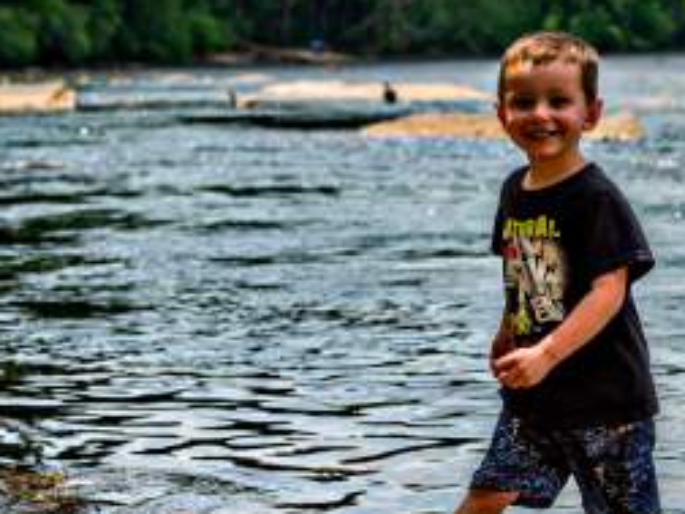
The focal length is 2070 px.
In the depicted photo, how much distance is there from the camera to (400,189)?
946 inches

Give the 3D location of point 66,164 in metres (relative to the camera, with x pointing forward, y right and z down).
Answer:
(27.78, -3.68, -1.23)

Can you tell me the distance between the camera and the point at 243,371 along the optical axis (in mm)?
10474

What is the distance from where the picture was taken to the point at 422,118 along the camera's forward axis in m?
35.4

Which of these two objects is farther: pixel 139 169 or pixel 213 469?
pixel 139 169

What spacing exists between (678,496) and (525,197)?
249cm

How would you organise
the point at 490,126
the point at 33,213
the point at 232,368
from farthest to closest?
the point at 490,126 → the point at 33,213 → the point at 232,368

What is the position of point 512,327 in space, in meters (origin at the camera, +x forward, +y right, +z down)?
(5.39, 0.44, 0.18)

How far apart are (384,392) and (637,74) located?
69.8m

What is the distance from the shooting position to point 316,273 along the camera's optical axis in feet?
50.3

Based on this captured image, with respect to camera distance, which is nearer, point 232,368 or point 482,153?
point 232,368

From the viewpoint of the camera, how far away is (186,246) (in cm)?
1748

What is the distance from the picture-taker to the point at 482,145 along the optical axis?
3264cm

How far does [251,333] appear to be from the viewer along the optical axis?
12.0m

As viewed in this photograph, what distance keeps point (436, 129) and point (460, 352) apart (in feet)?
78.3

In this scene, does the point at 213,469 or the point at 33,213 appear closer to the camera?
the point at 213,469

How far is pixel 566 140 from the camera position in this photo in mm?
5204

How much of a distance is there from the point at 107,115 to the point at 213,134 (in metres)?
6.93

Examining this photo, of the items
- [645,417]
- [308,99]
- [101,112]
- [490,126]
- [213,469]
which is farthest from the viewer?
[308,99]

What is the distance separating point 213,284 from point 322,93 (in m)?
38.5

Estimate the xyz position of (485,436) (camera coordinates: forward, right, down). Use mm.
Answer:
(8678, 599, 753)

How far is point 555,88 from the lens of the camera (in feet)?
17.0

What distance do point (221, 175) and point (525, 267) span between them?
21.0 metres
